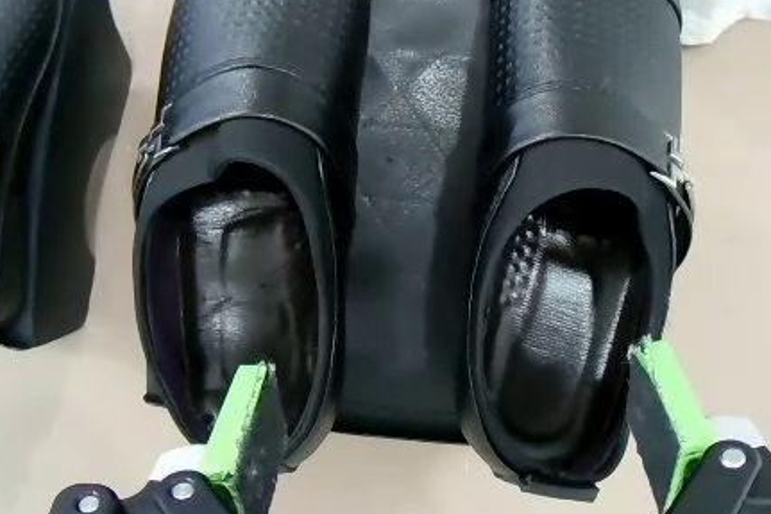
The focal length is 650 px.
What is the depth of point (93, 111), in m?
0.32
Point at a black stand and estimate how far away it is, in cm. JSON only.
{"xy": [81, 110], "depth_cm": 30.5}
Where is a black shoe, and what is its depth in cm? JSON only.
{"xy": [247, 158], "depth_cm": 18.7}
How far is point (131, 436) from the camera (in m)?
0.33
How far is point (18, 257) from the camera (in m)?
0.27
